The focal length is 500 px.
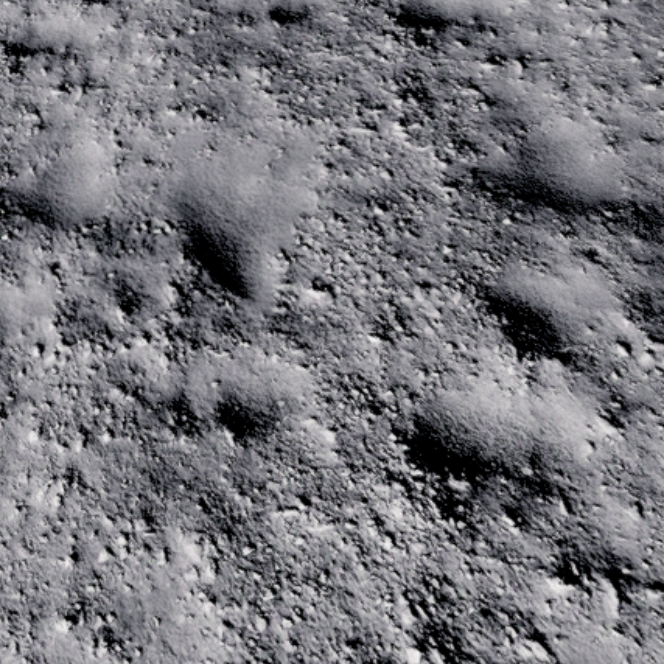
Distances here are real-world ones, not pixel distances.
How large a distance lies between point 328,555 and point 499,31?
4.70m

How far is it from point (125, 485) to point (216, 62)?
3970 mm

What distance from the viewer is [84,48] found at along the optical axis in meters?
5.15

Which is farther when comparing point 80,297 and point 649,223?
point 80,297

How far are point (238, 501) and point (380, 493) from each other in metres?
0.90

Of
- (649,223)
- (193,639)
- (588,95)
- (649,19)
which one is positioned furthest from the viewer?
(649,19)

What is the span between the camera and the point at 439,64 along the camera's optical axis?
4522 mm

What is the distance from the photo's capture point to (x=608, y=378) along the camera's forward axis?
316cm

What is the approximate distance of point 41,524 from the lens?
3.25 meters

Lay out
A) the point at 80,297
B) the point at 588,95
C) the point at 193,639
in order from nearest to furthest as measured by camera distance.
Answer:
the point at 193,639 < the point at 80,297 < the point at 588,95

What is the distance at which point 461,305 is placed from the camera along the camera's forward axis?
349 centimetres

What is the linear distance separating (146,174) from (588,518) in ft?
13.8

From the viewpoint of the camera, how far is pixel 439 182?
3972 millimetres

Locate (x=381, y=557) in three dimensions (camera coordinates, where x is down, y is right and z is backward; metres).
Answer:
(1.32, 0.29, -2.92)

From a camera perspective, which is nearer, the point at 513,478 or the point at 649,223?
the point at 513,478

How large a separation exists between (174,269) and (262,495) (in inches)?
74.2

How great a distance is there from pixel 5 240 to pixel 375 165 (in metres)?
3.22

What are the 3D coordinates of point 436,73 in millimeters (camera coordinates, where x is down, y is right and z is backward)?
(-2323, 936, -4475)

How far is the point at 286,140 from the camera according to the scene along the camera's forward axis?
14.2ft

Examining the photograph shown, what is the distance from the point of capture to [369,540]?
2.97 m

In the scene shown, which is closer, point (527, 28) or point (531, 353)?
point (531, 353)

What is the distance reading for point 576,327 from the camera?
3327 millimetres

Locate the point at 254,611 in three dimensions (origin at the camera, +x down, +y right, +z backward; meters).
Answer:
(1.63, -0.45, -2.90)
